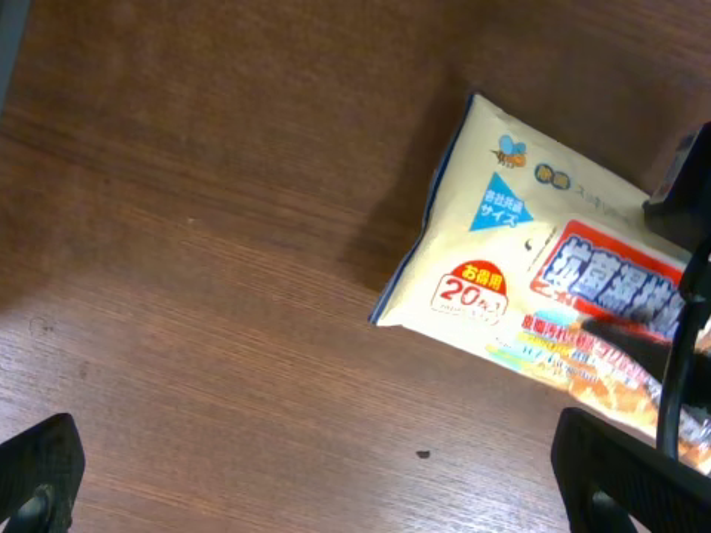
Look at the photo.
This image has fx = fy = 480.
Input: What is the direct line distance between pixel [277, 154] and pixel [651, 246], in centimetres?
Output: roughly 21 centimetres
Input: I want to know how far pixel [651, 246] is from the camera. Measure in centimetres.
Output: I'd estimate 26 centimetres.
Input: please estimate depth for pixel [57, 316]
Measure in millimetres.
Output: I'd say 267 millimetres.
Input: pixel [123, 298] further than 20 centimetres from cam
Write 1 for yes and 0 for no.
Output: 1
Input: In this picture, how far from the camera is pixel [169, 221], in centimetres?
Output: I'd say 27 centimetres.
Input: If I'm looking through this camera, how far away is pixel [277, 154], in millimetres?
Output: 272 millimetres, roughly.
